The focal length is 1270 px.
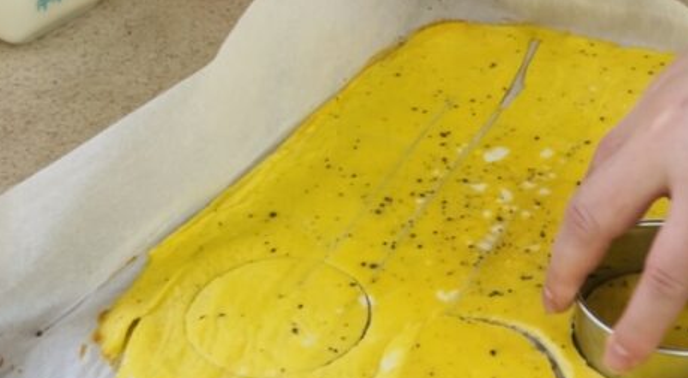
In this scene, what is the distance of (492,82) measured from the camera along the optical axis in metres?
0.77

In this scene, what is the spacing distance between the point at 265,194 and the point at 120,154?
0.27 feet

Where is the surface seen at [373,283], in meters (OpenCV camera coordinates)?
(0.01, 0.05, 0.62)

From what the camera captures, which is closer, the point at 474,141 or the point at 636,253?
the point at 636,253

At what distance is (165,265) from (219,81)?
0.11 meters

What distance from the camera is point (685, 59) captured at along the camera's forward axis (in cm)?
47

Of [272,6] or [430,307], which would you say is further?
[272,6]

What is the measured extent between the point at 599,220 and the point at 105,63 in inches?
16.4

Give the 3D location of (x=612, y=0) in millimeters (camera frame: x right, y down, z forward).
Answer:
(170, -120, 790)

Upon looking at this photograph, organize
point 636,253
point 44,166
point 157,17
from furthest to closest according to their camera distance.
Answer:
point 157,17
point 44,166
point 636,253

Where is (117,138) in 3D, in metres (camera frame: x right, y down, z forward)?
(-0.11, -0.03, 0.65)

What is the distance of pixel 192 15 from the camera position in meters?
0.85

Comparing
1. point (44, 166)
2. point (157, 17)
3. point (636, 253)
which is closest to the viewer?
point (636, 253)

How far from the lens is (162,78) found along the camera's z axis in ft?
2.57

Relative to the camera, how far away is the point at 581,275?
505mm

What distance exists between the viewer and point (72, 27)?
0.84 meters

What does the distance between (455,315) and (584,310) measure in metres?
0.07

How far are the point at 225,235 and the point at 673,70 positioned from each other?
0.28m

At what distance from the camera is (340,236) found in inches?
25.8

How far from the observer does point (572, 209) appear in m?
0.49

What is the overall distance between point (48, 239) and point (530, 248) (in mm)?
234

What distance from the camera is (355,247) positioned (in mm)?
646

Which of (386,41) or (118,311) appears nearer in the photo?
(118,311)
